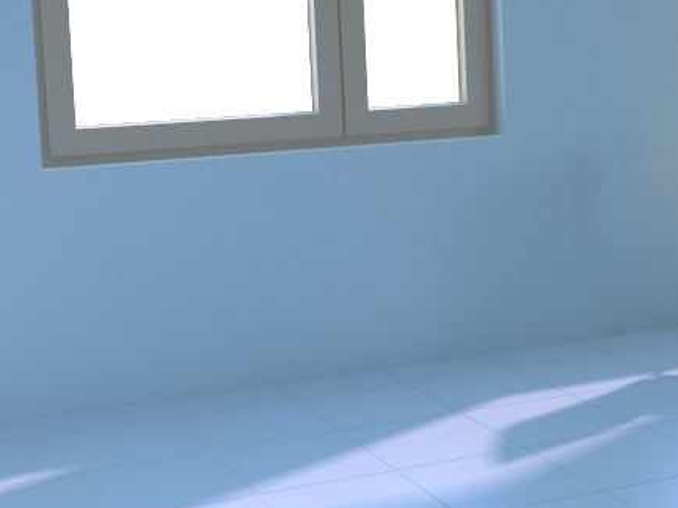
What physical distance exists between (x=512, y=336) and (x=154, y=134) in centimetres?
136

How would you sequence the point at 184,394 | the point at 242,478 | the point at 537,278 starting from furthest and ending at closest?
the point at 537,278 → the point at 184,394 → the point at 242,478

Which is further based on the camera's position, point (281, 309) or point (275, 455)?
point (281, 309)

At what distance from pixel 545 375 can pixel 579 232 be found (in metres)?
0.60

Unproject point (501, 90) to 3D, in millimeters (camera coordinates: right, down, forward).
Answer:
(530, -534, 4492)

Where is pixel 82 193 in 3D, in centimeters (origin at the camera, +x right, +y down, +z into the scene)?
(-74, -18, 406)

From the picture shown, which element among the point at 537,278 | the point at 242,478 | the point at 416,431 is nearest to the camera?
the point at 242,478

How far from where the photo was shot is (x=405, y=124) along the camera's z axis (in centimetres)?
443

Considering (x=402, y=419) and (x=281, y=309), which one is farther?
(x=281, y=309)

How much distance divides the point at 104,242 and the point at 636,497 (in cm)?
175

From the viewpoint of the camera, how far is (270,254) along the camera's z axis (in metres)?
4.27

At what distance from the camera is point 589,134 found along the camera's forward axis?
15.1ft

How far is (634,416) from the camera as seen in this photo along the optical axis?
3772 mm

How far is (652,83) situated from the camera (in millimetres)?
4661

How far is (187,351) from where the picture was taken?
4.22 m

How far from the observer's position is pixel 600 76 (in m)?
4.59

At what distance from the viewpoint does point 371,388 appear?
13.9 feet

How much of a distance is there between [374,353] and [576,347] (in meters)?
0.70

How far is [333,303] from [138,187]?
714 mm

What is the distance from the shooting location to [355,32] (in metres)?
4.33

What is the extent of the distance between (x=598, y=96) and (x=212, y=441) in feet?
5.84

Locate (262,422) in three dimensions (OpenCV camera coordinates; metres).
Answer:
(-0.21, 0.46, 3.93)

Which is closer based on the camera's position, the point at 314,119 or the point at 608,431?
the point at 608,431
